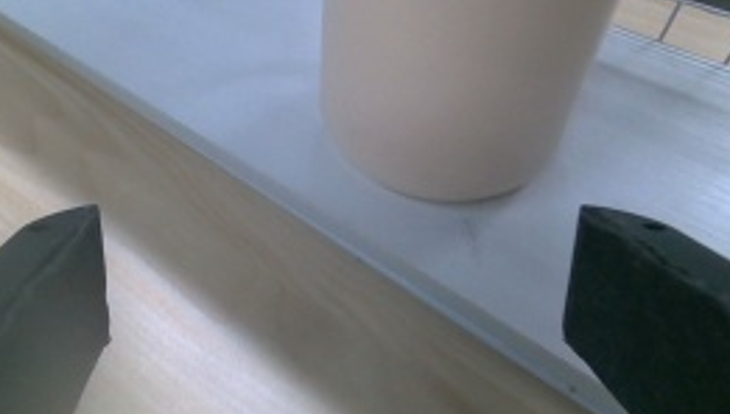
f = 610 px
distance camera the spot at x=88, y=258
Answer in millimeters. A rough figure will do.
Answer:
About 87 mm from the camera.
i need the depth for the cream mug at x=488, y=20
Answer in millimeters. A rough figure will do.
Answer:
It's about 149 mm away.
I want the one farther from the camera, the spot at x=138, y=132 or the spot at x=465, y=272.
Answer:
That's the spot at x=138, y=132.
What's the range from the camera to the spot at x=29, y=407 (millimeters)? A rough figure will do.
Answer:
69 mm or so.
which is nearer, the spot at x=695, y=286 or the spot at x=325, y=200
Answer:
The closer one is the spot at x=695, y=286.
